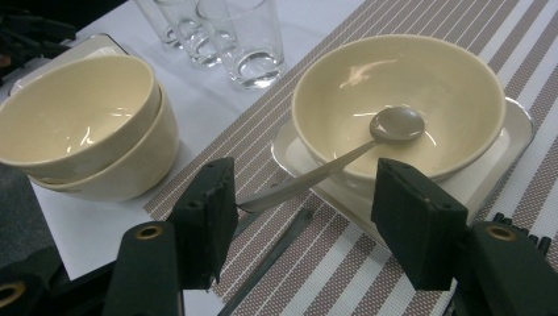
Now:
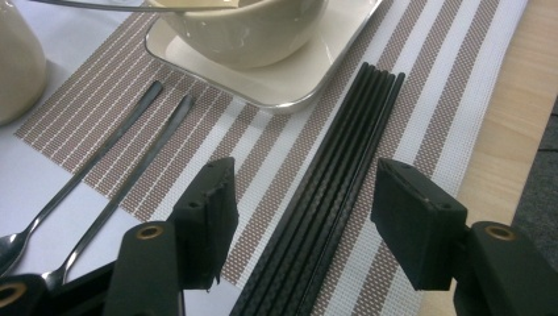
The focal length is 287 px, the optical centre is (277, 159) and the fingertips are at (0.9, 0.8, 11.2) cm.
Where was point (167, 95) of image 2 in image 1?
[284, 201]
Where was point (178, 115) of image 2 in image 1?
[294, 225]
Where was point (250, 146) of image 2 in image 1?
[369, 283]
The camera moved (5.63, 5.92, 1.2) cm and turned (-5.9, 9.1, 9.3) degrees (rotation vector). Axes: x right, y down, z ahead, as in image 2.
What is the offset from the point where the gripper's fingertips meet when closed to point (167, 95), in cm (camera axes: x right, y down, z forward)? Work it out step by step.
Same point in image 1: (284, 201)
Lens distortion: small
Without the rotation = (284, 201) rotated by (5.9, -9.1, -9.3) degrees = (243, 173)
Shift in y = 173 - 95 = 78 px
Pixels from centre = 173 - 159 = 14 px
Depth = (focal length × move down - pixels from centre × move ahead) / shift = (287 × 5.92 - 14 × 1.2) / 78 = (1699.04 - 16.8) / 78 = 1682.24 / 78 = 21.6 cm
Right of the camera = (x - centre x) × depth / focal length = (167 - 277) × 21.6 / 287 = -8.3 cm
Down from the camera = (y - centre y) × depth / focal length = (95 - 159) × 21.6 / 287 = -4.8 cm
From the fingertips = (right, down, depth) - fingertips = (-8.3, -4.8, 21.6) - (0.9, 0.8, 11.2) = (-9.2, -5.6, 10.4) cm
Between the fingers? no
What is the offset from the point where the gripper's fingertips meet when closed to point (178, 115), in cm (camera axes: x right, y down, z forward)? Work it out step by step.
Same point in image 1: (294, 225)
Lens distortion: small
Without the rotation = (294, 225) rotated by (5.9, -9.1, -9.3) degrees = (256, 195)
Shift in y = 195 - 115 = 80 px
Pixels from centre = 195 - 159 = 36 px
Depth = (focal length × move down - pixels from centre × move ahead) / shift = (287 × 5.92 - 36 × 1.2) / 80 = (1699.04 - 43.2) / 80 = 1655.84 / 80 = 20.7 cm
Right of the camera = (x - centre x) × depth / focal length = (178 - 277) × 20.7 / 287 = -7.1 cm
Down from the camera = (y - centre y) × depth / focal length = (115 - 159) × 20.7 / 287 = -3.2 cm
From the fingertips = (right, down, depth) - fingertips = (-7.1, -3.2, 20.7) - (0.9, 0.8, 11.2) = (-8.0, -4.0, 9.5) cm
Between the fingers? no
